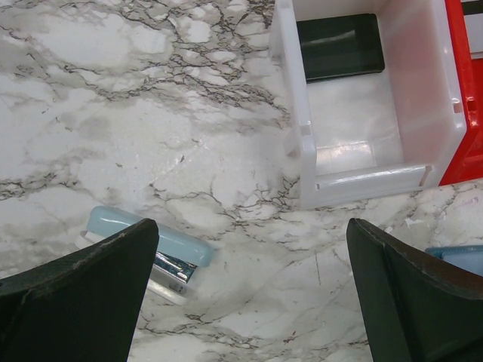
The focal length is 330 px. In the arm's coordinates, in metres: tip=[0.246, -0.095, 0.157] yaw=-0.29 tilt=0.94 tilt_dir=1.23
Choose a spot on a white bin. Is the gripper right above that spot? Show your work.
White bin: pixel (373, 139)
Going straight down, the gripper lands at: (248, 217)
Error right in the image ≈ 0.115 m
Error up in the image ≈ 0.072 m
Image right, in the arm's axes = (cos(yaw), sin(yaw)) = (cos(-0.29), sin(-0.29)) = (0.958, -0.286)
Image up, in the arm's axes = (-sin(yaw), cos(yaw)) = (0.286, 0.958)
Move = error right × image right + error up × image up = 0.115 × (0.958, -0.286) + 0.072 × (0.286, 0.958) = (0.131, 0.036) m
New position = tip + move = (0.246, -0.095) + (0.131, 0.036) = (0.377, -0.059) m
Distance to move = √(0.131² + 0.036²) = 0.136 m
Lined up (within 0.02 m)? 0.136 ≥ 0.02, so no
